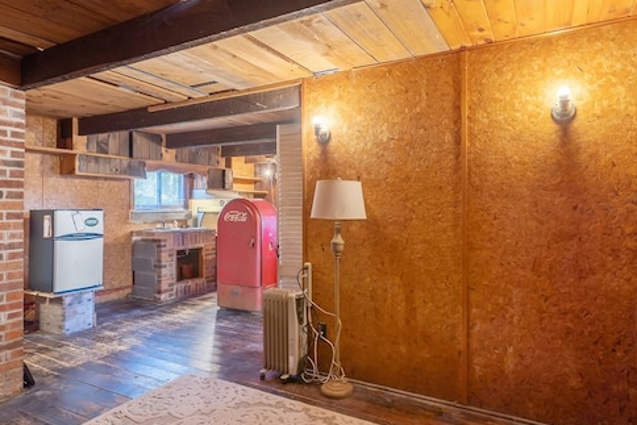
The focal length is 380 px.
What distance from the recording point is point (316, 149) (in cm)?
310

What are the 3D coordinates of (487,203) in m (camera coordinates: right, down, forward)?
(1.11, -0.06, 2.43)

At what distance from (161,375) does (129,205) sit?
348 centimetres

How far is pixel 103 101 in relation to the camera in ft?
13.2

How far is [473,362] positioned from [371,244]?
1.06 m

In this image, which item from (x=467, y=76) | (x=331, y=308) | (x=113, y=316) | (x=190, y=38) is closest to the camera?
(x=190, y=38)

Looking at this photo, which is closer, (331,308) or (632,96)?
(632,96)

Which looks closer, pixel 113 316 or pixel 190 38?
pixel 190 38

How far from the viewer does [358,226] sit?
9.59ft

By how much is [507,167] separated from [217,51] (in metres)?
2.07

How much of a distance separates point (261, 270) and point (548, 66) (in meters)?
3.87

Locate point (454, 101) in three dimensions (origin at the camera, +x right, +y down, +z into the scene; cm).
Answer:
(92, -74, 253)

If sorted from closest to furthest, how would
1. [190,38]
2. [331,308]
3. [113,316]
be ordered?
1. [190,38]
2. [331,308]
3. [113,316]

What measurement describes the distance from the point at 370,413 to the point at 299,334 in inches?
31.4

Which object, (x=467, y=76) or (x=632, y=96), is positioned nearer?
(x=632, y=96)

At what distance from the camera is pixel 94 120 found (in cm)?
483

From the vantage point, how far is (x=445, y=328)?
2566mm

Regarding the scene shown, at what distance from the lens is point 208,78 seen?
3.21 metres

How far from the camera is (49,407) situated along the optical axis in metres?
2.72

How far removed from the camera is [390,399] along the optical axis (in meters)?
2.67

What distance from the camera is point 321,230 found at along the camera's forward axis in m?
3.11

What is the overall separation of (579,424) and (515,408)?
0.35 metres

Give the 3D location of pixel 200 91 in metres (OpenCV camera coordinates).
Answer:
(-1.06, -1.10, 3.57)
